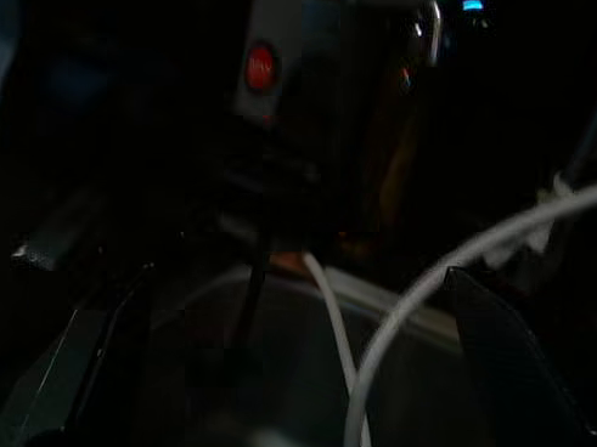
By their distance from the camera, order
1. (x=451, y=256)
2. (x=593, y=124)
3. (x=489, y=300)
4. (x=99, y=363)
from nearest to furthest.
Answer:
1. (x=99, y=363)
2. (x=489, y=300)
3. (x=451, y=256)
4. (x=593, y=124)

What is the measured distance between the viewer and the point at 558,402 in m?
0.07

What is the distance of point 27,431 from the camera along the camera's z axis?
0.06 meters

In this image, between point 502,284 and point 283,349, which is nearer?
point 502,284

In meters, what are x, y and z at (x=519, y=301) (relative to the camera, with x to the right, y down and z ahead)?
(0.040, 0.014, 0.091)

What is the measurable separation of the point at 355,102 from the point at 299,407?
0.29m

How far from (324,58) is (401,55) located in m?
0.08

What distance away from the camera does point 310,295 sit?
0.47 meters

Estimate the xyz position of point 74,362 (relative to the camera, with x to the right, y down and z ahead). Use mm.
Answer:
(-34, 21, 73)

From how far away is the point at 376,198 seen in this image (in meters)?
0.47

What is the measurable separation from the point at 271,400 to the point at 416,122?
301 millimetres

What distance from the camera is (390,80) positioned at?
0.44m

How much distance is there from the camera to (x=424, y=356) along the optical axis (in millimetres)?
441

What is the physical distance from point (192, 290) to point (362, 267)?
0.544 ft

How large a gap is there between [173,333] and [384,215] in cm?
22.6

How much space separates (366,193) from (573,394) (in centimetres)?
40.1

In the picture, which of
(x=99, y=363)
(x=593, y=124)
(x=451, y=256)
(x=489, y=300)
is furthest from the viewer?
(x=593, y=124)

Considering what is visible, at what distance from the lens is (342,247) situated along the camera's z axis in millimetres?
495

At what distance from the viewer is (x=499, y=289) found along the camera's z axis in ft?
0.31

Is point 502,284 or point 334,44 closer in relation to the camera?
point 502,284

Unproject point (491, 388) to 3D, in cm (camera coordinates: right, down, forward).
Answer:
(3.5, 3.0, 9.2)

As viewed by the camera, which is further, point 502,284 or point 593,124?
point 593,124

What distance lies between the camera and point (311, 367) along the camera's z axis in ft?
1.55
